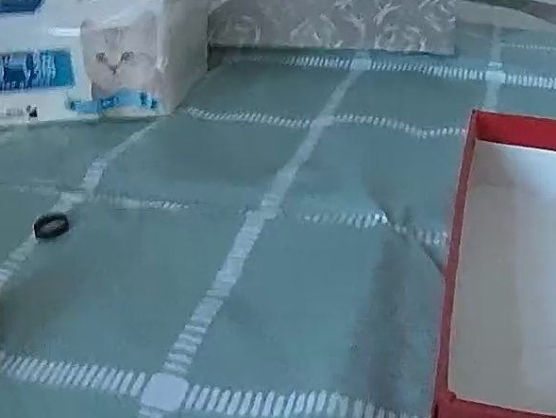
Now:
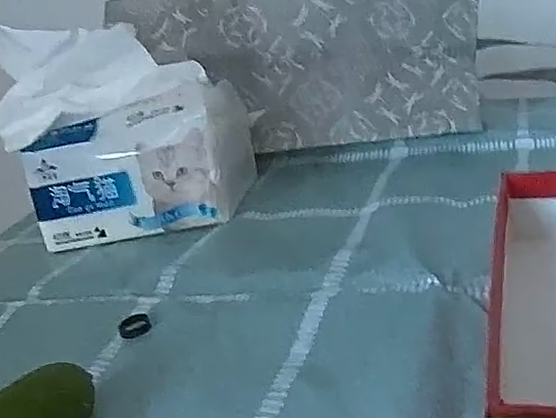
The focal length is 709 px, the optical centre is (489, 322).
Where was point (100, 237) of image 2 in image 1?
[31, 117]
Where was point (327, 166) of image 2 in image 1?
[281, 69]
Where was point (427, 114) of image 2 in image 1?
[398, 29]
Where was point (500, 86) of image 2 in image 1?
[477, 10]
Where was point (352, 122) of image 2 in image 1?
[317, 25]
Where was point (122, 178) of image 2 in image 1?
[63, 56]
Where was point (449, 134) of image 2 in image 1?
[417, 54]
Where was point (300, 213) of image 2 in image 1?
[247, 117]
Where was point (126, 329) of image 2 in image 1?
[43, 229]
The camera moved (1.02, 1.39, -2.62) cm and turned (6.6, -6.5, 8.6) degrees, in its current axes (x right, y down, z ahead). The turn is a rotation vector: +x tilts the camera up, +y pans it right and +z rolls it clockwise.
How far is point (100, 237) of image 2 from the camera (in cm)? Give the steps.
Same point in image 1: (31, 117)
Lens distortion: too large to triangulate
Depth ≈ 39.3 cm
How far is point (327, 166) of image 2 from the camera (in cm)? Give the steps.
Same point in image 1: (281, 69)
Lens distortion: too large to triangulate
Depth ≈ 48.5 cm
